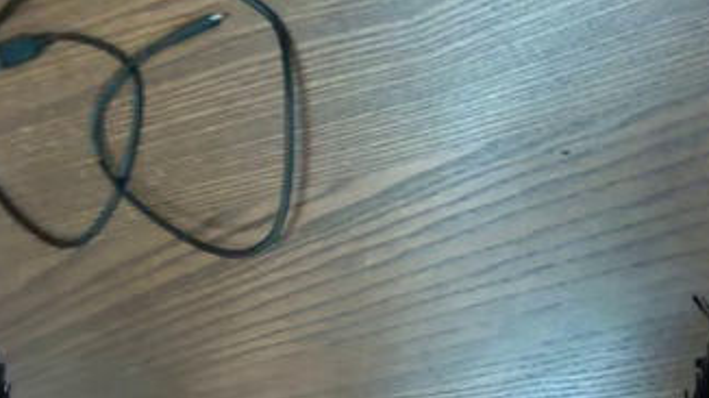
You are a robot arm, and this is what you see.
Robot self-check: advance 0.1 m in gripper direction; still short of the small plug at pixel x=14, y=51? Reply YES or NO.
YES
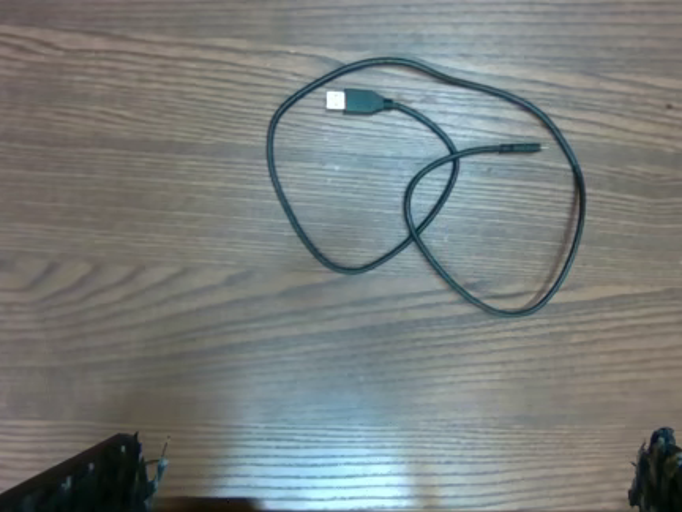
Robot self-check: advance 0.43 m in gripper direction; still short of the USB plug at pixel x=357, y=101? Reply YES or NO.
NO
